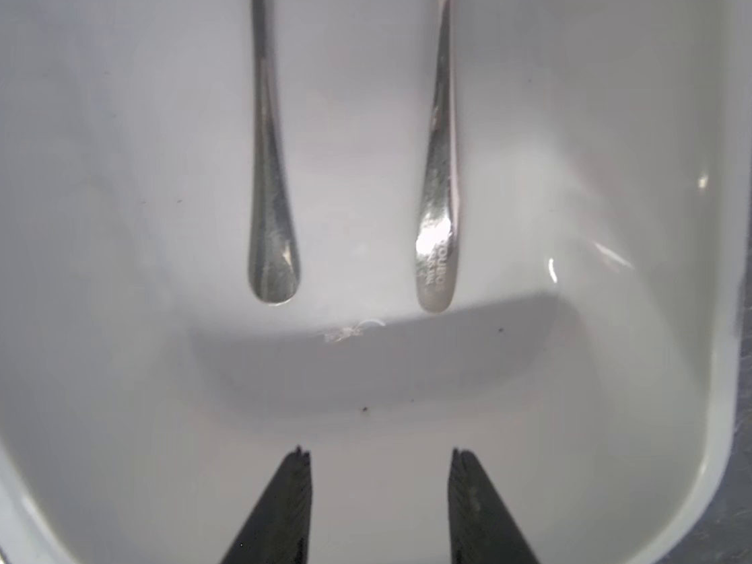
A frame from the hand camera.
[request] Which side of the frame, left or right, would you cut away to lose the fork at (439, 110) while keeping the spoon at (267, 110)?
[reply] right
[request] A mislabeled point sits on the fork at (439, 110) although it was supposed to mark the spoon at (267, 110). Is the mistake an offset to the left or right?
[reply] right
